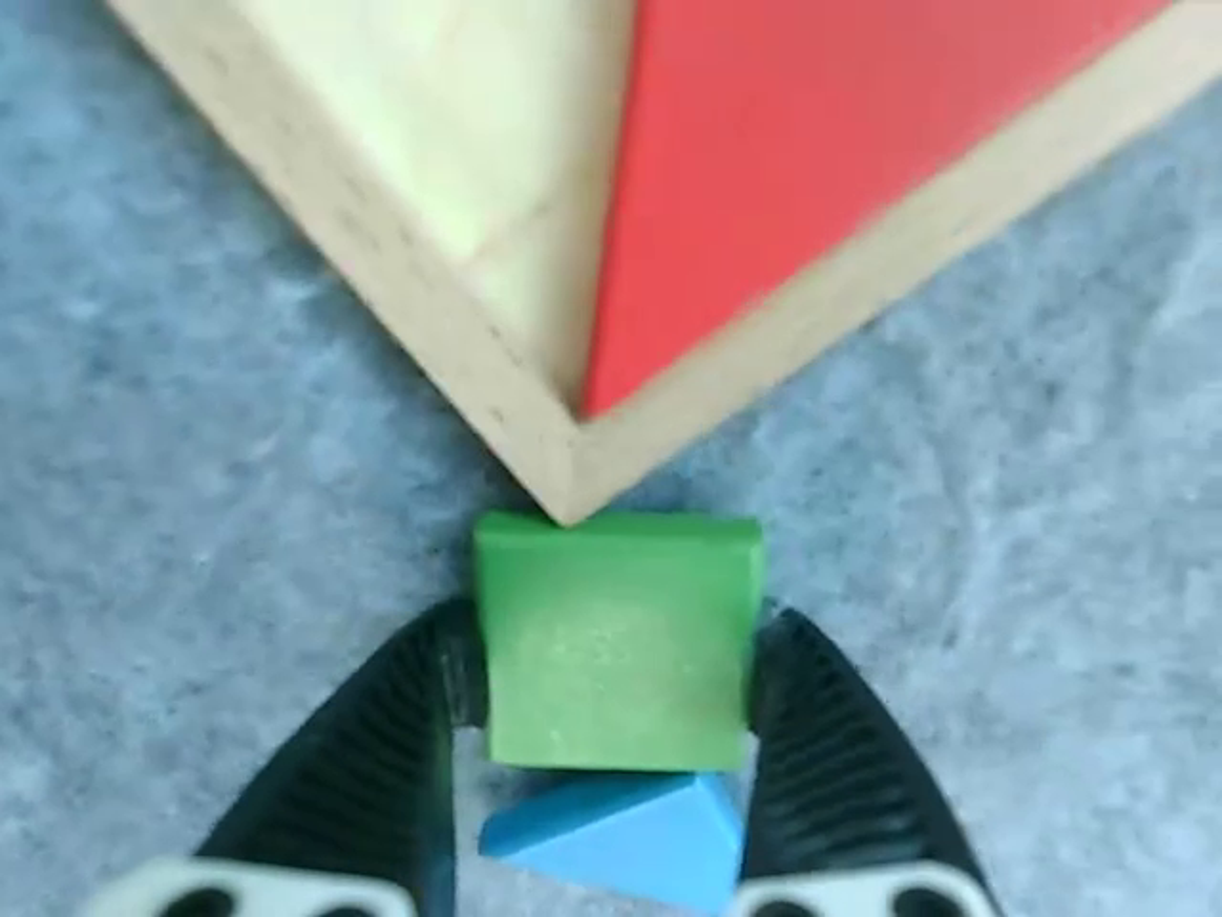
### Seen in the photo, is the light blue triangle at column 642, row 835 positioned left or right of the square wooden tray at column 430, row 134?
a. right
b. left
a.

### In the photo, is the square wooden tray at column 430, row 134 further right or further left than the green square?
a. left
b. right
a.

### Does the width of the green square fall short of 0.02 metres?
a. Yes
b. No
b.

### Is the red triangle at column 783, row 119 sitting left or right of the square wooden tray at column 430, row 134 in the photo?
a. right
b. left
a.

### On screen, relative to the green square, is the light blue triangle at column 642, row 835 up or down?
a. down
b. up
a.

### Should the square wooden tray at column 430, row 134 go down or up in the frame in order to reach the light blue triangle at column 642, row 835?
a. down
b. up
a.

